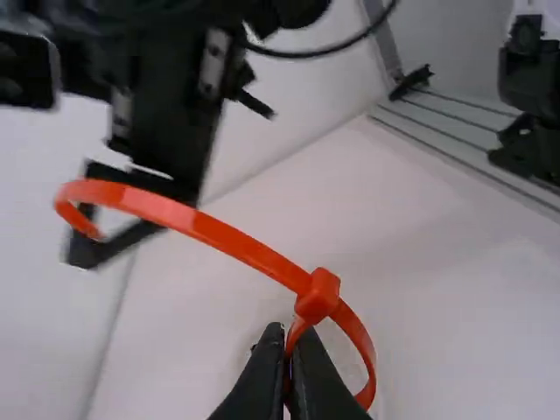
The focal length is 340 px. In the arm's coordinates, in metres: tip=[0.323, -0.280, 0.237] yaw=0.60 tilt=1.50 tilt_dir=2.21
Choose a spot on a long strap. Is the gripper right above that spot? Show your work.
Long strap: pixel (220, 241)
Going straight down, the gripper lands: below the image
Offset right in the image ≈ 0.008 m
Offset up in the image ≈ -0.006 m (as if seen from straight overhead; perspective puts the point's pixel above the landing spot)
Image right, in the arm's axes = (cos(yaw), sin(yaw)) = (cos(0.60), sin(0.60)) = (0.825, 0.565)
Image up, in the arm's axes = (-sin(yaw), cos(yaw)) = (-0.565, 0.825)
Move = offset right * image right + offset up * image up = 0.008 * (0.825, 0.565) + (-0.006) * (-0.565, 0.825) = (0.010, 0.000) m
New position = tip + move = (0.323, -0.280) + (0.010, 0.000) = (0.333, -0.280) m
Distance to move = sqrt(0.010^2 + 0.000^2) = 0.010 m
Lined up (within 0.02 m)? 0.010 < 0.02, so yes
